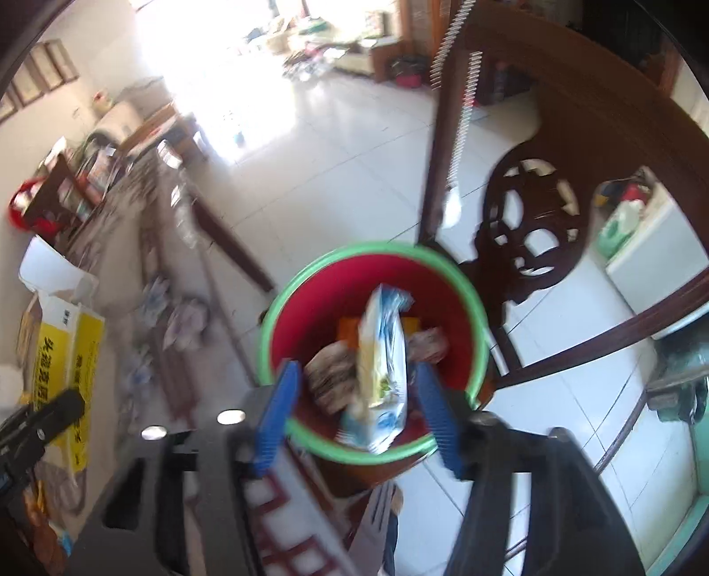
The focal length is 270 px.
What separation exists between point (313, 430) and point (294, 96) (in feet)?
8.710

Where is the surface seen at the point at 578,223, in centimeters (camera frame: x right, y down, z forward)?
(24.3, -8.2, 21.6)

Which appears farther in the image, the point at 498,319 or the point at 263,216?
the point at 263,216

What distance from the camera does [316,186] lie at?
52.64 inches

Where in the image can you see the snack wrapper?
(383, 368)

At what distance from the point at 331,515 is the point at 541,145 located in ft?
1.401

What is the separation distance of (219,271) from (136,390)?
110.7 centimetres

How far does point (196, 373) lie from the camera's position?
211 mm

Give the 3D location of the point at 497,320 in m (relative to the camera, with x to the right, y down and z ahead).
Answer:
(0.246, 0.038, 0.426)

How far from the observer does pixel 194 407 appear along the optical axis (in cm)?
19.8

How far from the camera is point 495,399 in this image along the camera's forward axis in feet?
2.665

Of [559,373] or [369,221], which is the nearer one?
[559,373]

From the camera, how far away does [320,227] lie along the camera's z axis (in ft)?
3.988

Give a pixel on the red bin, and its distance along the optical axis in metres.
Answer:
[481, 328], 0.267 metres

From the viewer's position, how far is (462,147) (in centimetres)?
132.1

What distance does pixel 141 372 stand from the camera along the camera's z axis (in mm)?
221

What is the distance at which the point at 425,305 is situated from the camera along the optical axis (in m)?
0.390

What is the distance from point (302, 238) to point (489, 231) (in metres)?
0.966

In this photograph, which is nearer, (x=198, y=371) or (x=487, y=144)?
(x=198, y=371)
